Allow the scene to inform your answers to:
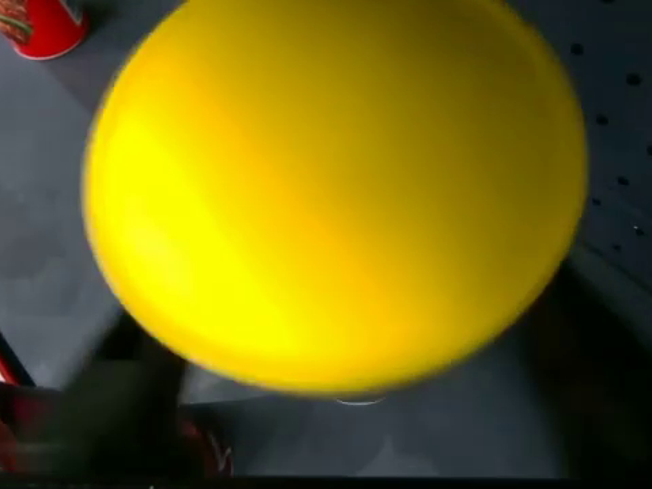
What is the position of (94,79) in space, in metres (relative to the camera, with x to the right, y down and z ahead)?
(-0.190, -0.135, 0.365)

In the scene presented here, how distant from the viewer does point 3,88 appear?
367 mm

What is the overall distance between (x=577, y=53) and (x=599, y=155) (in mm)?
54

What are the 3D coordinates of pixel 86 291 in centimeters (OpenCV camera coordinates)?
(-15.5, 3.0, 28.6)

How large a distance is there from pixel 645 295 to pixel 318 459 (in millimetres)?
209

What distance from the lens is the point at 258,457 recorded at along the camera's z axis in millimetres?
240

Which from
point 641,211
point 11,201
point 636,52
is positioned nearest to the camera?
point 636,52

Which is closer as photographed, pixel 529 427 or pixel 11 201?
pixel 529 427

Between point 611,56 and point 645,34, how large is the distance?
0.02 m

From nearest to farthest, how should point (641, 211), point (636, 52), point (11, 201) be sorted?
point (636, 52), point (641, 211), point (11, 201)

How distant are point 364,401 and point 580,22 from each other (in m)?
0.21

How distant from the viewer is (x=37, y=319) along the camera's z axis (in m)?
0.28

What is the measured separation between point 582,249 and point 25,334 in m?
0.35

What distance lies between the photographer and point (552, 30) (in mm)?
200

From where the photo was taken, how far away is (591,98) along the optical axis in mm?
210

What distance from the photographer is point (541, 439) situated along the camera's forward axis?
0.23 metres

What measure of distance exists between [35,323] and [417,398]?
0.777 feet

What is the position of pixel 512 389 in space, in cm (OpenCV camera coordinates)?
(10.1, 7.9, 24.6)

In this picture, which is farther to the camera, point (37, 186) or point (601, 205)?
point (37, 186)

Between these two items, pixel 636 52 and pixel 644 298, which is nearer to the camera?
pixel 636 52

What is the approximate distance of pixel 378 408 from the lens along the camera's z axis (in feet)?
0.81

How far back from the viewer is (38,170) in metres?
0.33

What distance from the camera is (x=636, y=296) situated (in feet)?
0.86
